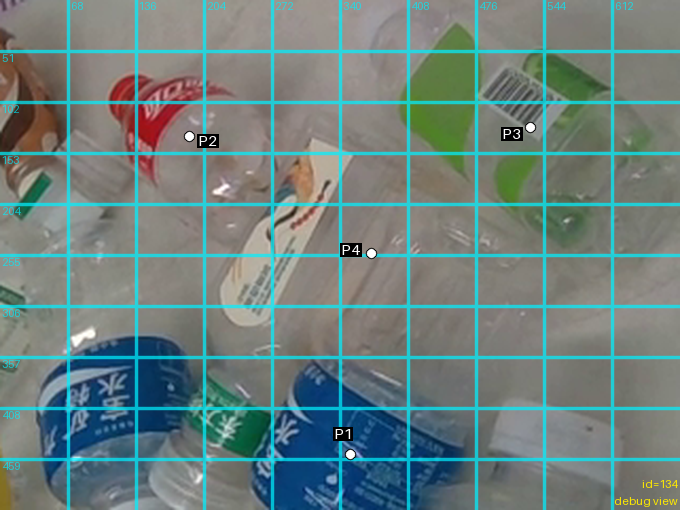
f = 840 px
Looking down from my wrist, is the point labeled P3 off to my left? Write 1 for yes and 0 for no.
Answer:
0
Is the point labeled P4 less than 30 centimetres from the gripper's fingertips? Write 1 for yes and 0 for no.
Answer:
1
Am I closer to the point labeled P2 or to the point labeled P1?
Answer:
the point labeled P1
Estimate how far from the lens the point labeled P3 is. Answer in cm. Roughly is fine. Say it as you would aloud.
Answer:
twenty-eight centimetres
